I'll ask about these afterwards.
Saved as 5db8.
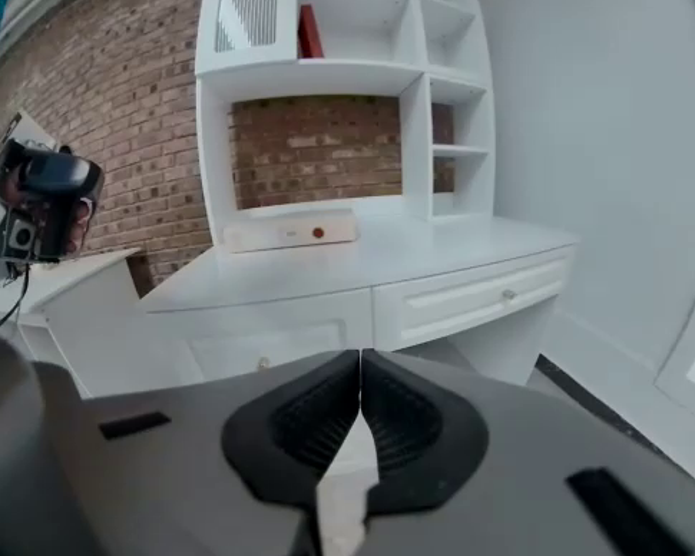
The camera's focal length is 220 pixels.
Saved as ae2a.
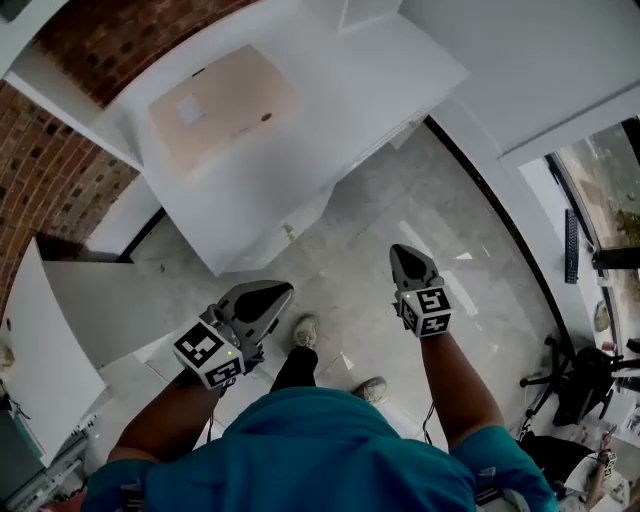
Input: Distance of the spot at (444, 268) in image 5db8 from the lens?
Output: 35.7 centimeters
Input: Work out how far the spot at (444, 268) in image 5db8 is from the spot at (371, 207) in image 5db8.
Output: 58.2 centimeters
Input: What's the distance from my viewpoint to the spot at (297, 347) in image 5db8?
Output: 36.7 centimeters
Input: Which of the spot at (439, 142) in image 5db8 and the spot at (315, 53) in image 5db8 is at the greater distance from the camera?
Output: the spot at (439, 142) in image 5db8
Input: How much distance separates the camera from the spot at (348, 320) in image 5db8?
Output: 35.7 centimeters
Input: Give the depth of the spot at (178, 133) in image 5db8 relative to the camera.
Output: 67.6 centimeters
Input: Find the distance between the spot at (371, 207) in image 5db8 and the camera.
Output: 86.2 centimeters
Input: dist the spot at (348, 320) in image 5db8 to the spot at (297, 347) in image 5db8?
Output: 10.1 centimeters
